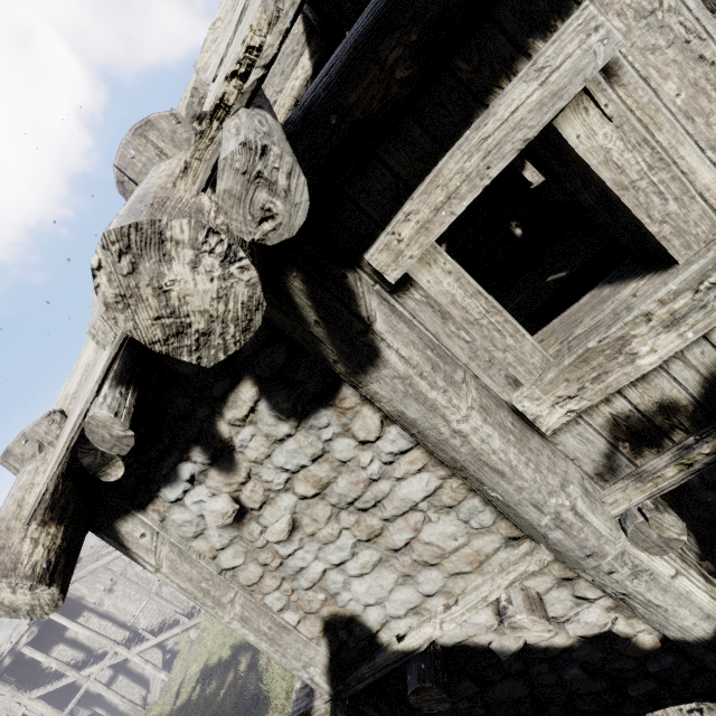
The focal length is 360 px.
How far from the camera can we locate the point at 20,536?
229 centimetres

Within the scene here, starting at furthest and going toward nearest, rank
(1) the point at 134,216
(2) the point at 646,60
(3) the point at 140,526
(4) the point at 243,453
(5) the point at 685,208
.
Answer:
(3) the point at 140,526, (4) the point at 243,453, (5) the point at 685,208, (2) the point at 646,60, (1) the point at 134,216

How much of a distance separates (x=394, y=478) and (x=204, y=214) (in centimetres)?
193

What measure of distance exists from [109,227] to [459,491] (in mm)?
2292

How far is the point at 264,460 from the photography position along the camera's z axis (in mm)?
2543

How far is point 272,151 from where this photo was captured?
2.95ft

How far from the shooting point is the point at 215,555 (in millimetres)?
2990

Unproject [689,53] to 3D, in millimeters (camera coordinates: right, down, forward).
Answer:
(1381, -1269, 1490)

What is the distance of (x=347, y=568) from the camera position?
2.79 metres

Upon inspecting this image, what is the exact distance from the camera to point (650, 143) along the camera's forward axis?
1.60 m

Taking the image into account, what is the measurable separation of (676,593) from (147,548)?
374 centimetres

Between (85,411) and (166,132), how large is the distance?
143 cm

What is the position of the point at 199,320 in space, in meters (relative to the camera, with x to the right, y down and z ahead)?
(-0.59, -0.14, 1.33)

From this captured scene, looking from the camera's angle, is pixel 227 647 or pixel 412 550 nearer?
pixel 412 550

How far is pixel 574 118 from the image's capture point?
5.27 feet

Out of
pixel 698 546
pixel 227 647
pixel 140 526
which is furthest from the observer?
pixel 227 647

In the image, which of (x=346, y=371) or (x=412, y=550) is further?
(x=412, y=550)

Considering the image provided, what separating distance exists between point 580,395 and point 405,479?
3.85 feet

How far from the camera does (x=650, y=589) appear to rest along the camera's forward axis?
88.4 inches

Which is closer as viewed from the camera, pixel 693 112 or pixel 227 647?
pixel 693 112

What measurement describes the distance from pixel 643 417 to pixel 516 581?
1.35 metres

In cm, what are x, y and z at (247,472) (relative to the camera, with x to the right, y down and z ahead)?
(-81, 84, 262)

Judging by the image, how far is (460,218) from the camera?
240 inches
